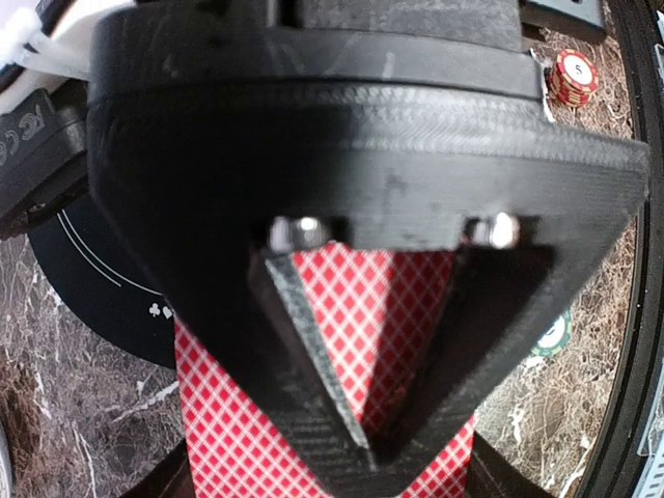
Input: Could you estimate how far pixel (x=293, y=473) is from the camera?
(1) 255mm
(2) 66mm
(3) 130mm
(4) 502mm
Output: (2)
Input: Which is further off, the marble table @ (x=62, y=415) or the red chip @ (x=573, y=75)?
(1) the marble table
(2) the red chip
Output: (1)
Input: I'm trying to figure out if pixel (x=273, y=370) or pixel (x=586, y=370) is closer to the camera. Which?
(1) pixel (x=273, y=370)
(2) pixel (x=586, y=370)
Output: (1)
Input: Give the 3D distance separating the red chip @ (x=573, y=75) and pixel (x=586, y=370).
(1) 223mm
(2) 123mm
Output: (1)
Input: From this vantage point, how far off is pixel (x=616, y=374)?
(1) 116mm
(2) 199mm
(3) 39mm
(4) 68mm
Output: (2)
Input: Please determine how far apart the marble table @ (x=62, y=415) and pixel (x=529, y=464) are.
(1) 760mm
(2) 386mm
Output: (2)
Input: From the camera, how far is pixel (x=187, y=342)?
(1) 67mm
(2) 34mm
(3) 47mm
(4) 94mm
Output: (1)
